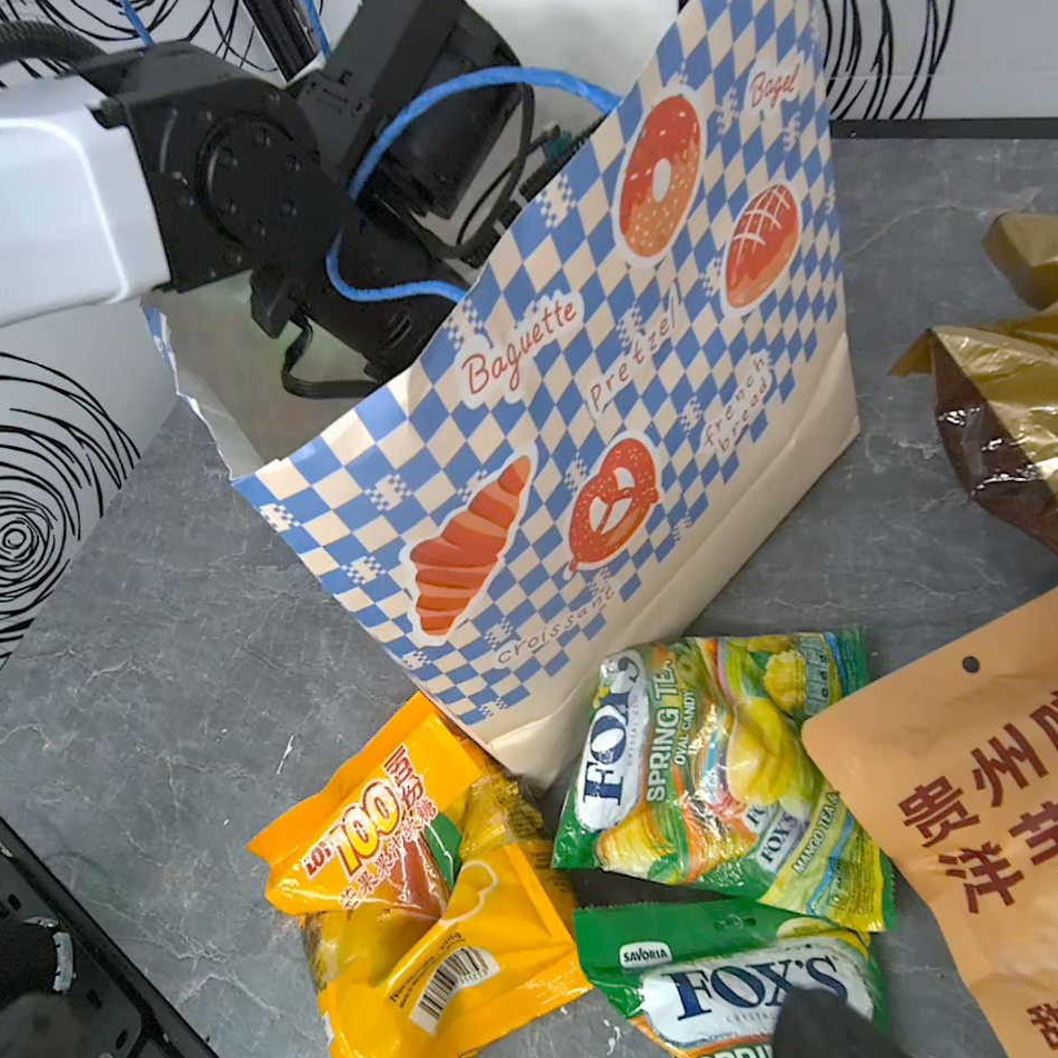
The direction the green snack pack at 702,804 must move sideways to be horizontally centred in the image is left.
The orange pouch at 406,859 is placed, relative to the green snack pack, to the left in this shot.
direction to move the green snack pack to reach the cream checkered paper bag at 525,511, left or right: left
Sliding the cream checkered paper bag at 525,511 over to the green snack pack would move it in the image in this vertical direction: down.
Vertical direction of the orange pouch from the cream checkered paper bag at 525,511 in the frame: down
